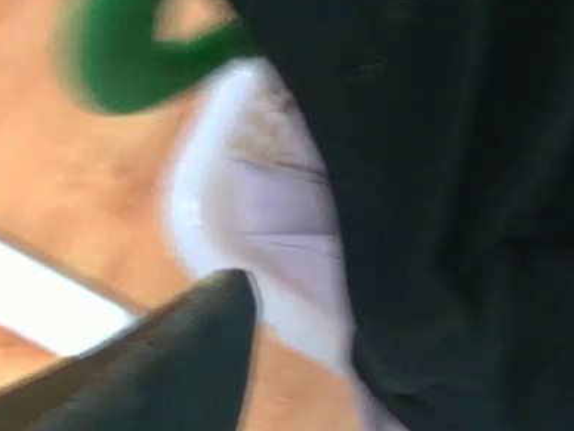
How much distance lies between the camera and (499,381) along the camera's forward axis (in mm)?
278

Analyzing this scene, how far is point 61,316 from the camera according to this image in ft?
1.516

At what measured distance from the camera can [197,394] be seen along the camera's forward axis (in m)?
0.126

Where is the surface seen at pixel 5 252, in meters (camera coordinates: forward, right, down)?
(0.473, -0.124, 0.016)

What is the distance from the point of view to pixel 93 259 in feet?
1.585

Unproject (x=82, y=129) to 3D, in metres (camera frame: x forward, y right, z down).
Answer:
(0.492, -0.095, -0.042)

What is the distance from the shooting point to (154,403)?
111 millimetres

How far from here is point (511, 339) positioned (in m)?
0.278

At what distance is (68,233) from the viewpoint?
1.599 feet

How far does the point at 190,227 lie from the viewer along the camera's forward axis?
0.365 meters

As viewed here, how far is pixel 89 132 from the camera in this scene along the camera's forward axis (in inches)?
19.36
